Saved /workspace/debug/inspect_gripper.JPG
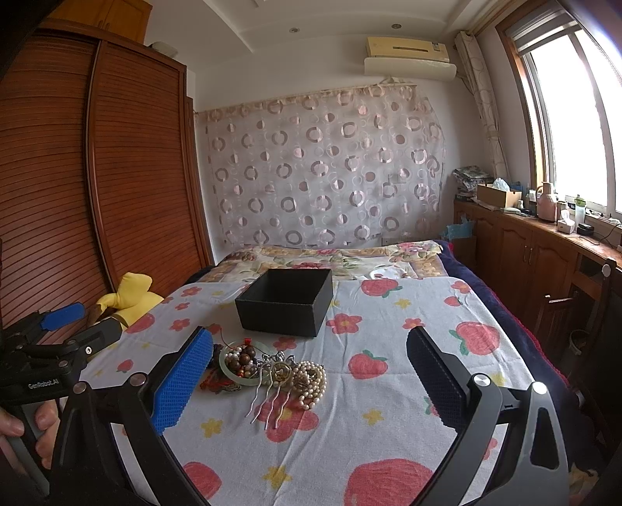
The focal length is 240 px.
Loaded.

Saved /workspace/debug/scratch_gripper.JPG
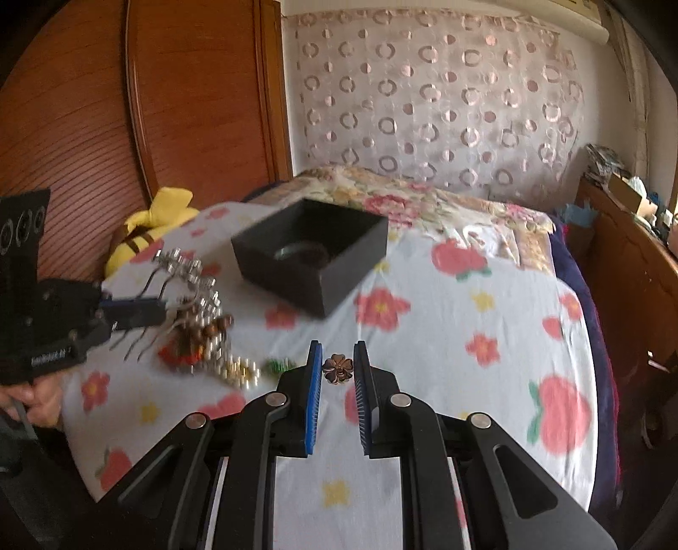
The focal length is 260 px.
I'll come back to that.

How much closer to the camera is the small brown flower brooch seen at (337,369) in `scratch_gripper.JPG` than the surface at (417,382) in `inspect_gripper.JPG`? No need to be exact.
0.1 metres
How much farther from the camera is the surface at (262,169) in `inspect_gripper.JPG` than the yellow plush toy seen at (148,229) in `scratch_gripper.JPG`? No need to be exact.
1.5 metres
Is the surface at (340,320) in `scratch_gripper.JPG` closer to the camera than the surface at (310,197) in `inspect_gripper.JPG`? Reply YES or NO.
YES
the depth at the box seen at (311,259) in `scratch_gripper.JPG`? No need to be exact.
about 0.3 metres
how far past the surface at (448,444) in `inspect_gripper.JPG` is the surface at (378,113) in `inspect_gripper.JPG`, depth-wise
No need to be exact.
about 1.6 metres
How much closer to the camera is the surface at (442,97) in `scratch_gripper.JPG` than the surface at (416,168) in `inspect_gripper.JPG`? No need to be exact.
0.5 metres
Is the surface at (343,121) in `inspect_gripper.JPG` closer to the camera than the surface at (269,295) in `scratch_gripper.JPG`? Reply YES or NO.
NO
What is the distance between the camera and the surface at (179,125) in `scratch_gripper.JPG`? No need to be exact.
about 0.7 metres
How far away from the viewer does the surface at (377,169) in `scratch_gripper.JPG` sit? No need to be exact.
about 2.0 metres
